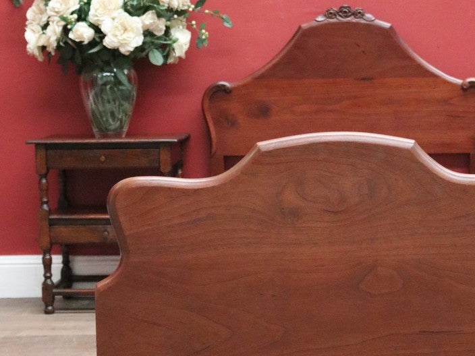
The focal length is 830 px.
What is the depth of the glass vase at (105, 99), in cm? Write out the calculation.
Endpoints: (108, 71), (108, 138)
Actual span ≈ 25.5 cm
Span in the image = 138 - 71 = 67 px
Distance from the camera = focal length × actual span / span in the image = 830 × 25.5 / 67 = 315.9 cm
